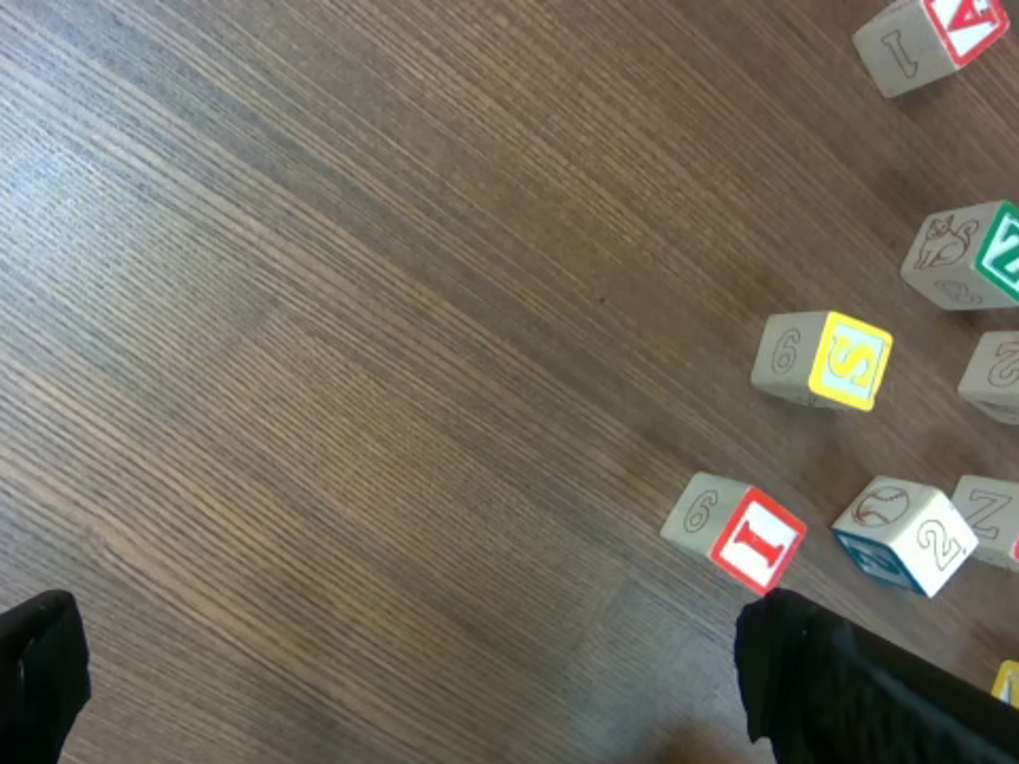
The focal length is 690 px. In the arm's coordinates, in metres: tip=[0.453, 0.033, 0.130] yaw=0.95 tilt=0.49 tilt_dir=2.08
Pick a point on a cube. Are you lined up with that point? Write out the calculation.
Cube: at (905, 537)
Going straight down, the gripper lands at: (329, 476)
Offset right in the image ~ 0.209 m
Offset up in the image ~ -0.025 m
Image right, in the arm's axes = (cos(yaw), sin(yaw)) = (cos(0.95), sin(0.95)) = (0.582, 0.813)
Image up, in the arm's axes = (-sin(yaw), cos(yaw)) = (-0.813, 0.582)
Move = offset right * image right + offset up * image up = 0.209 * (0.582, 0.813) + (-0.025) * (-0.813, 0.582) = (0.142, 0.155) m
New position = tip + move = (0.453, 0.033) + (0.142, 0.155) = (0.595, 0.188) m
Length of the move = sqrt(0.142**2 + 0.155**2) = 0.210 m
Lined up (within 0.02 m)? 0.210 >= 0.02, so no
